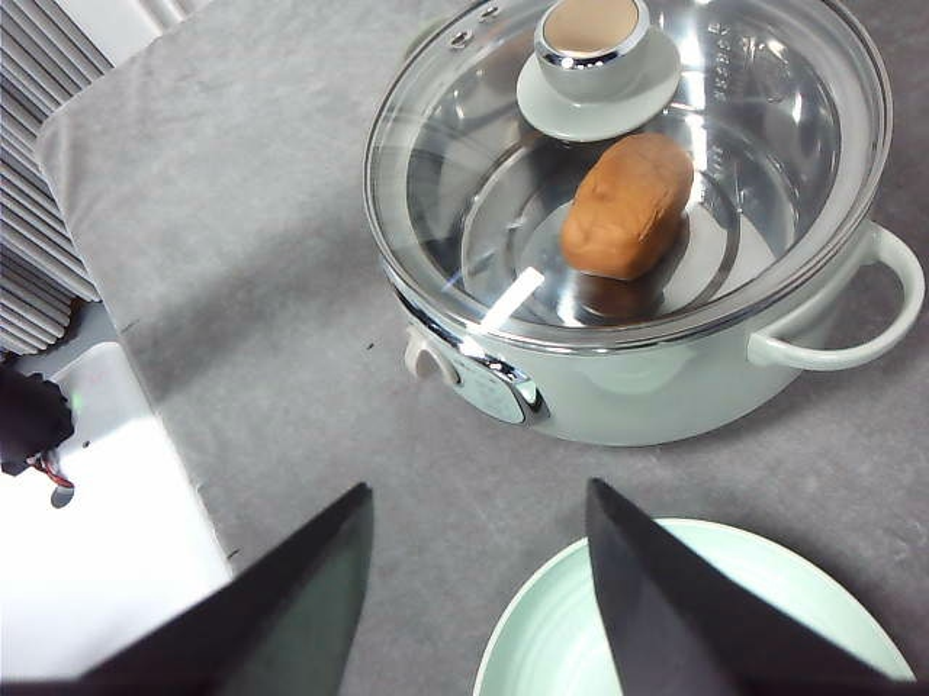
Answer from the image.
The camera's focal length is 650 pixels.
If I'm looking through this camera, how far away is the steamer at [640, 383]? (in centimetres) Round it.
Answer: Roughly 28 cm.
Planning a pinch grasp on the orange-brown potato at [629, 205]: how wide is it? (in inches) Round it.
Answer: Somewhere near 2 in.
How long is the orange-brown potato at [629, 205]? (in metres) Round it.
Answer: Roughly 0.08 m at its longest.
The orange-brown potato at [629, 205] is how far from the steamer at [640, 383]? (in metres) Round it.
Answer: That's roughly 0.10 m.
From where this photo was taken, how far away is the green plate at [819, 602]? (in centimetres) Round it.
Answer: Roughly 31 cm.
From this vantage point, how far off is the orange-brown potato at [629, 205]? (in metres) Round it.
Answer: That's 0.34 m.
